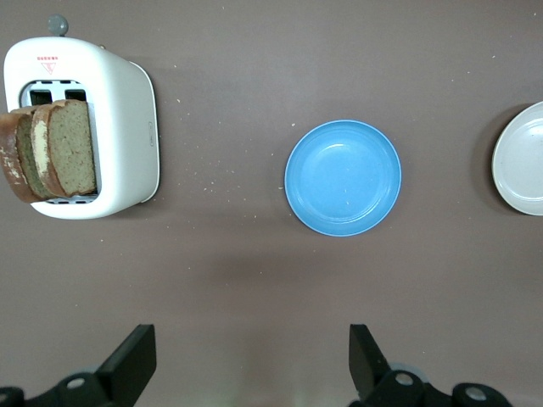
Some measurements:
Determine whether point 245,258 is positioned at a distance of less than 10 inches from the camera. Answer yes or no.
no

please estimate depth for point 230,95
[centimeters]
54.8 centimeters

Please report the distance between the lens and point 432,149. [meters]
0.570 meters

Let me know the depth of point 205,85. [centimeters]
54.4 centimeters

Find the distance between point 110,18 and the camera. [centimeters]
52.1 centimeters

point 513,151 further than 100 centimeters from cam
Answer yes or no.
no

